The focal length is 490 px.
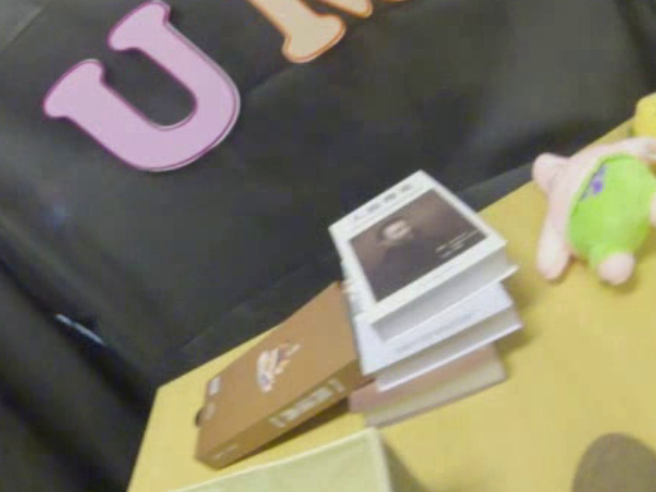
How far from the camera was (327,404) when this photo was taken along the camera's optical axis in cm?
52.0

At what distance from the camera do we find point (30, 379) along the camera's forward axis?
0.707 meters

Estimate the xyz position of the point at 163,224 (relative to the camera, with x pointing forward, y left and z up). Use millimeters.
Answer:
(871, 300, 51)

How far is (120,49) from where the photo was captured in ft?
2.434

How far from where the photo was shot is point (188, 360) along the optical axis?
96.0 cm

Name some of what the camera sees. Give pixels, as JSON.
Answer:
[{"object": "yellow table", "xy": [582, 383]}]

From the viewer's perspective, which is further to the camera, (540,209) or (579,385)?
(540,209)

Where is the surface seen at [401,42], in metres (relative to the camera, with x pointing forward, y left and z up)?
(0.771, -0.154, 0.398)

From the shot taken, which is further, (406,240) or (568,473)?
(406,240)

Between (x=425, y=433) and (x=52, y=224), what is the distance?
0.777 metres

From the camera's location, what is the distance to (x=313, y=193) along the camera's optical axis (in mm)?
878

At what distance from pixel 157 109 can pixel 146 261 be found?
33.4 cm

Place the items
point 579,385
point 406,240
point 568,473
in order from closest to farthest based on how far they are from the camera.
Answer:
point 568,473 → point 579,385 → point 406,240

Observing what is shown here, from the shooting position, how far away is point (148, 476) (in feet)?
2.036

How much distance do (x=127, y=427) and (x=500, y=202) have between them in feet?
2.777

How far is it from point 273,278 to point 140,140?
37.9cm

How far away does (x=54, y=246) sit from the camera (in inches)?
33.17

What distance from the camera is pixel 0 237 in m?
0.792
